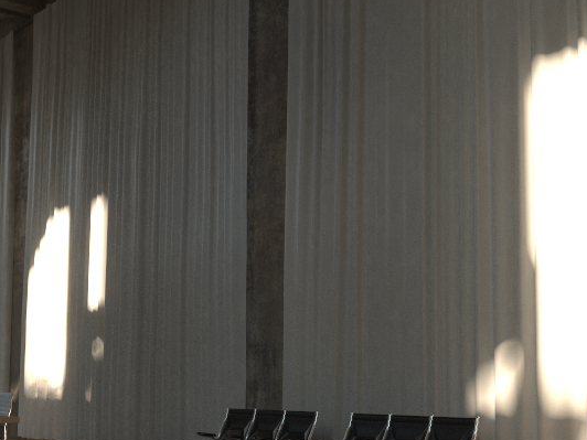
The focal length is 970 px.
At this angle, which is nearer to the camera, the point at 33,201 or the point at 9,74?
the point at 33,201

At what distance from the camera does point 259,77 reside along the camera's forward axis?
46.1ft

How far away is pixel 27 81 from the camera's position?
21.0m

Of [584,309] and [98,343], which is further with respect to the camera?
[98,343]

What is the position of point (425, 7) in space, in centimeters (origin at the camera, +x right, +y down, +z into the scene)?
(151, -242, 1119)

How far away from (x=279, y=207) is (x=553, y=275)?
16.0ft

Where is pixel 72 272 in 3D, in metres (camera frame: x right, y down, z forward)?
(-4.05, 0.98, 17.96)

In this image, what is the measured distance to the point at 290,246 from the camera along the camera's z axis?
12761 millimetres

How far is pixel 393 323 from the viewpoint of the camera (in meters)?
11.1

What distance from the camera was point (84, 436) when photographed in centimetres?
1697

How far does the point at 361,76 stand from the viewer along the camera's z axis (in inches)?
472

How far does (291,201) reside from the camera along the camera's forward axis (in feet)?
42.2

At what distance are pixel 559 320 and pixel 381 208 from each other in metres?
2.91

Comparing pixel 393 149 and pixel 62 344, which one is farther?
pixel 62 344

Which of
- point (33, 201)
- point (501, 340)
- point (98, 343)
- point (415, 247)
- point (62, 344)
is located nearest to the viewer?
point (501, 340)

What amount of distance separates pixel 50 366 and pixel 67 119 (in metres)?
4.67

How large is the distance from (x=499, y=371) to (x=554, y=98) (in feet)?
9.14

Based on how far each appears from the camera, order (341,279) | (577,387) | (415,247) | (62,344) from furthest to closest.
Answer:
(62,344)
(341,279)
(415,247)
(577,387)

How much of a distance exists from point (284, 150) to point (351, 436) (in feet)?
15.1

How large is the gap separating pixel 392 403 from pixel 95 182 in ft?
28.1

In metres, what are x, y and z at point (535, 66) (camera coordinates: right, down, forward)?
(2.44, -1.54, 9.79)

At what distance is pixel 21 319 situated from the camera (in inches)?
787

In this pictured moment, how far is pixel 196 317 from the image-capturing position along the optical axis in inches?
566
